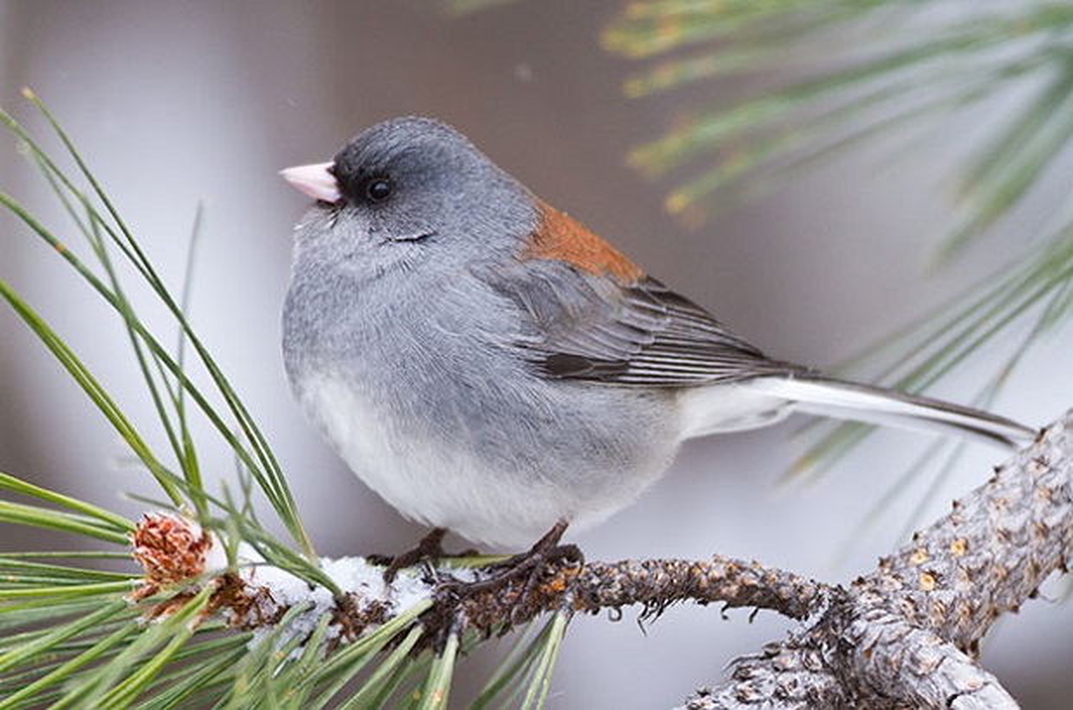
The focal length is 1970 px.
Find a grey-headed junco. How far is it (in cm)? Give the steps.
Location: (516, 347)
Opposite edges: (293, 274), (1025, 440)
Size in the image = sqrt((1025 - 293)**2 + (440 - 274)**2) = 751 px
Physical size ~ 13.8 cm
Distance = focal length * physical size / size in the image = 1970 * 13.8 / 751 = 36.2 cm
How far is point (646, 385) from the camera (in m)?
0.38
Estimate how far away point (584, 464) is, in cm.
35.2
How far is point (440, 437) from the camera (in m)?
0.34
